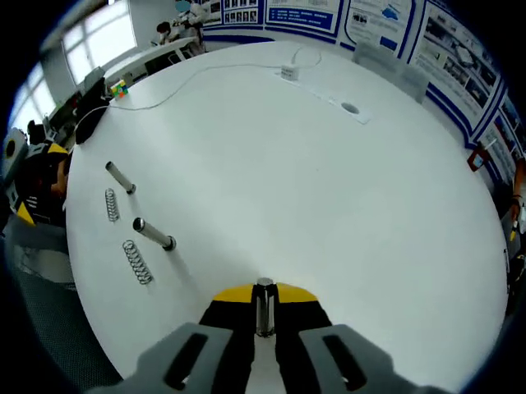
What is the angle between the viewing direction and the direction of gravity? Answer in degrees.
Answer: Approx. 29 deg
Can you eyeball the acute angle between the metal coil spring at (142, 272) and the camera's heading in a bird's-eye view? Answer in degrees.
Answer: Approx. 47 deg
